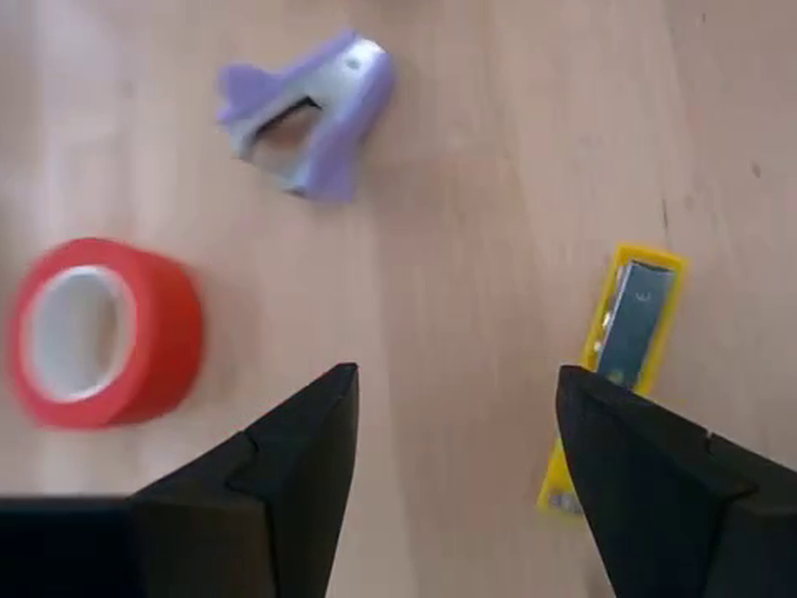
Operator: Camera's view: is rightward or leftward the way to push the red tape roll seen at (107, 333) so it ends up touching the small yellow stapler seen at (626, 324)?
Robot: rightward
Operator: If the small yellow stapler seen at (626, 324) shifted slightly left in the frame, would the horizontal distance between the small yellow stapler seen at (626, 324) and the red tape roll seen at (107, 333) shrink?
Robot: yes
